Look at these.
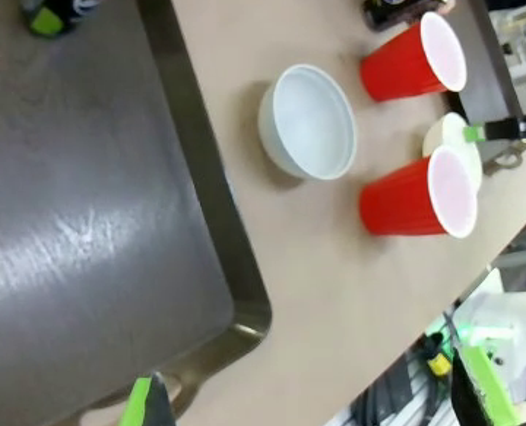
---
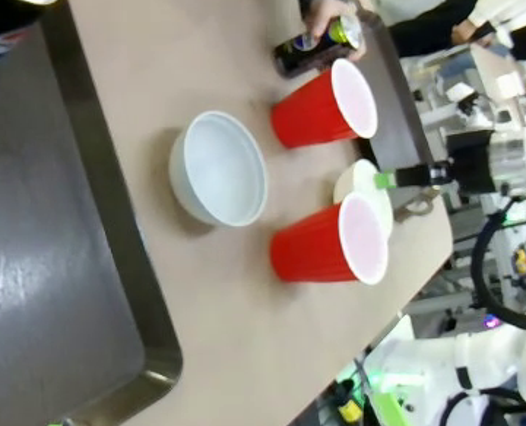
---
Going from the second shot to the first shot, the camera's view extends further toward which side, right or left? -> left
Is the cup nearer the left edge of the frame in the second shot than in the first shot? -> yes
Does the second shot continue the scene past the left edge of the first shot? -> no
